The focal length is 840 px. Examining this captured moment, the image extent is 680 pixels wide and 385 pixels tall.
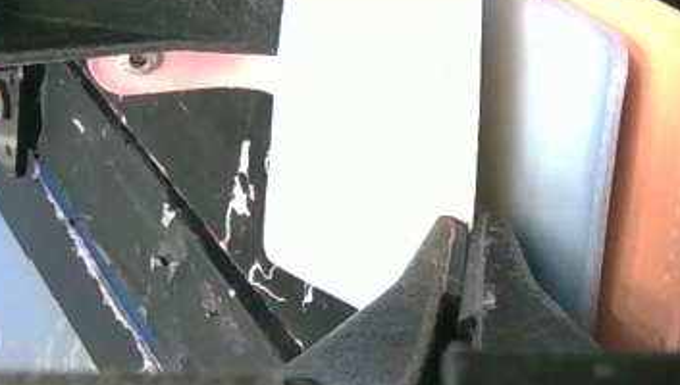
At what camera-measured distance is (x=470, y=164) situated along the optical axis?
169 millimetres

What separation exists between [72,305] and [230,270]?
152mm

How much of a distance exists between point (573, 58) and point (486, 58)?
29 mm

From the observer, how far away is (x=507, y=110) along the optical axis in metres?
0.16

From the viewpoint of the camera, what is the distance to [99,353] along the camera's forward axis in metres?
0.40

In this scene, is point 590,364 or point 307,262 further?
point 307,262

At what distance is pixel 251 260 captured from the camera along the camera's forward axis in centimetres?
27.6

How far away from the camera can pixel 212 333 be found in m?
0.31

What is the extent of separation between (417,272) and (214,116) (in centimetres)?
17.4

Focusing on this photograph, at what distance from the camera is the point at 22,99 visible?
406mm

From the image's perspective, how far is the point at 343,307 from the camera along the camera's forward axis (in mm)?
240

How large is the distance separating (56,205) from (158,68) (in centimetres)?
20.2

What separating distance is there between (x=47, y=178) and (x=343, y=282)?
0.804 ft

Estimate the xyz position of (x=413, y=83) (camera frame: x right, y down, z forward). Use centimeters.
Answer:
(1.6, -2.3, 18.0)

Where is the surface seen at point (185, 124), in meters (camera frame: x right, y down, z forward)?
(-0.049, -0.023, 0.293)

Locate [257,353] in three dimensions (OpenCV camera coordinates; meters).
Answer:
(-0.025, 0.052, 0.290)

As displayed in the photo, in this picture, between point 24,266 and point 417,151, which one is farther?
point 24,266

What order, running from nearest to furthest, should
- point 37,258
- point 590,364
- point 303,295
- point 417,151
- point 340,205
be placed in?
1. point 590,364
2. point 417,151
3. point 340,205
4. point 303,295
5. point 37,258

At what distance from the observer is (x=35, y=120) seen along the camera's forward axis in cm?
41.3

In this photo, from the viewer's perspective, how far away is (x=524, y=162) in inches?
6.00

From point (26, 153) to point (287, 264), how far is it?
24.0cm

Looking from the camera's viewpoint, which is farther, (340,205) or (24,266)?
(24,266)

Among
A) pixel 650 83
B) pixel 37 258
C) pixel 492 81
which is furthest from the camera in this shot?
pixel 37 258
